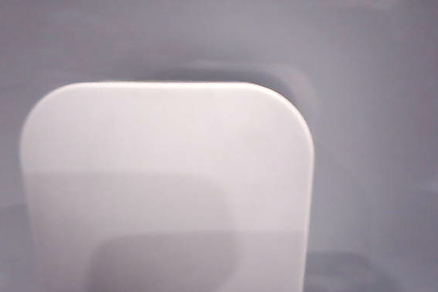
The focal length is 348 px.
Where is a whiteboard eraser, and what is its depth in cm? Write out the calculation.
Pixel: (168, 231)
Edge pixels: (30, 225), (308, 225)
Span in pixels = 308 - 30 = 278 px
Actual span ≈ 6.1 cm
Depth = focal length * actual span / span in pixels = 348 * 6.1 / 278 = 7.6 cm
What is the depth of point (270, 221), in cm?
7.7
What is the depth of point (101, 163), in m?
0.074
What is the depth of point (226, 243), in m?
0.079
